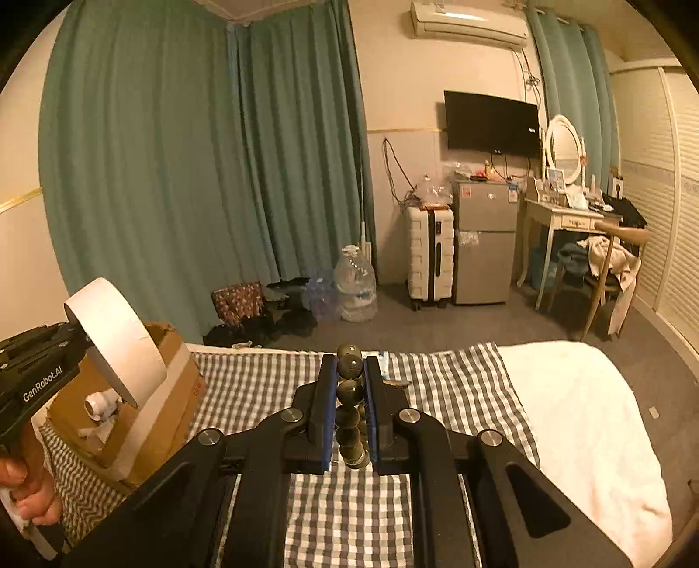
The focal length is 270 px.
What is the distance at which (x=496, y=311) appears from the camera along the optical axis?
1509mm

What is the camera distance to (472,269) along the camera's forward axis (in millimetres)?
1462

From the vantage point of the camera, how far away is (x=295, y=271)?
2136mm

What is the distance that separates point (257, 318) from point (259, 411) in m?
1.136

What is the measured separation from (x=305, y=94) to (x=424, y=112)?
2.715 ft

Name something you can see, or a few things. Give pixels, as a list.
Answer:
- bead bracelet (349, 393)

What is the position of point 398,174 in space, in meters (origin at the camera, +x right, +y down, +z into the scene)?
(0.319, -0.786, 1.640)

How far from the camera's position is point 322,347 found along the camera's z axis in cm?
141.5

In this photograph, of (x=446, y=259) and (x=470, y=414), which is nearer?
(x=470, y=414)

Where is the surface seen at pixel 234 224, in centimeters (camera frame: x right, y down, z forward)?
(-77.8, -46.3, 166.7)

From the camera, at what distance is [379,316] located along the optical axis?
63.72 inches

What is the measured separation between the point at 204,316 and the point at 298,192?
1074mm

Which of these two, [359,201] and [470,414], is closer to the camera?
[470,414]

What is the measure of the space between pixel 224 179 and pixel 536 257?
215.8cm

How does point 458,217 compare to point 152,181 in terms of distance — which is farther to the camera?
point 458,217

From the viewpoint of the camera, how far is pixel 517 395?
339 mm

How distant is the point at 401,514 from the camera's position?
22.8 cm

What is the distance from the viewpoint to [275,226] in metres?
1.936
